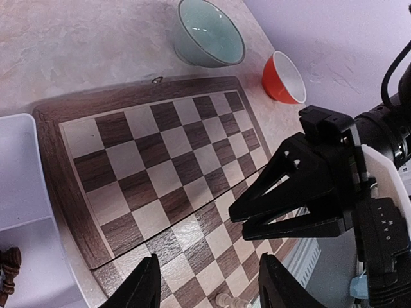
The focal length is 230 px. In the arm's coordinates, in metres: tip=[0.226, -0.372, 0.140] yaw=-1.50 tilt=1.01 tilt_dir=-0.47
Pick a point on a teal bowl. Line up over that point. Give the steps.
Teal bowl: at (208, 35)
Where the gripper would land: (127, 250)
Offset right in the picture: about 0.086 m
Offset up in the picture: about 0.298 m
Picture right, in the arm's axes = (cos(yaw), sin(yaw)) = (cos(-1.50), sin(-1.50)) = (0.071, -0.997)
Picture up, in the arm's axes = (-sin(yaw), cos(yaw)) = (0.997, 0.071)
Move = offset right * picture right + offset up * picture up = 0.086 * (0.071, -0.997) + 0.298 * (0.997, 0.071) = (0.303, -0.065) m
Goal = tip + move = (0.226, -0.372) + (0.303, -0.065) = (0.529, -0.437) m
Distance to move = sqrt(0.303^2 + (-0.065)^2) = 0.310 m
Already lined up (within 0.02 m)? 0.310 >= 0.02, so no
